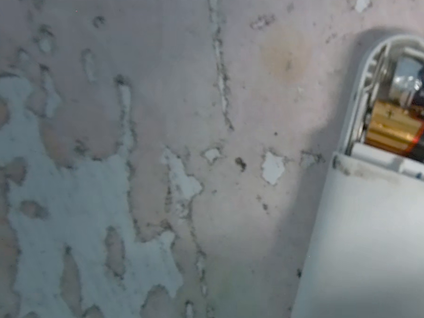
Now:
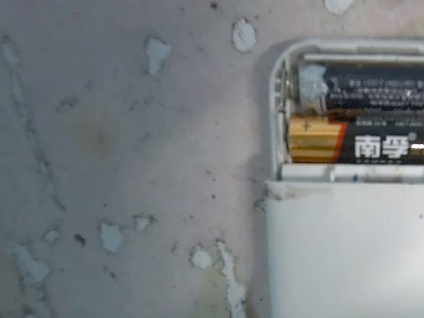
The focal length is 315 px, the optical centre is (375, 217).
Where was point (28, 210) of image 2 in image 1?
[194, 121]
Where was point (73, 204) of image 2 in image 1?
[243, 125]
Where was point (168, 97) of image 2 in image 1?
[368, 38]
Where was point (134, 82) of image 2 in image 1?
[338, 15]
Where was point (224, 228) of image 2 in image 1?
hidden
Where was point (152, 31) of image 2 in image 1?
out of view
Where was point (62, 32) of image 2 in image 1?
out of view
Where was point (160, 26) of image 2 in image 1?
out of view
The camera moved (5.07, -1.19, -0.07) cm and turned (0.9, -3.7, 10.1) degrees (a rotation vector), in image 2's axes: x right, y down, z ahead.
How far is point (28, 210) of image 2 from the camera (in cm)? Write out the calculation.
Same point in image 1: (194, 121)
Lens distortion: small, but non-square pixels can throw off triangulation
Depth ≈ 8.8 cm
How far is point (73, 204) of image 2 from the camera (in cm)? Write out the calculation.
Same point in image 1: (243, 125)
Lens distortion: small, but non-square pixels can throw off triangulation
Depth ≈ 8.8 cm
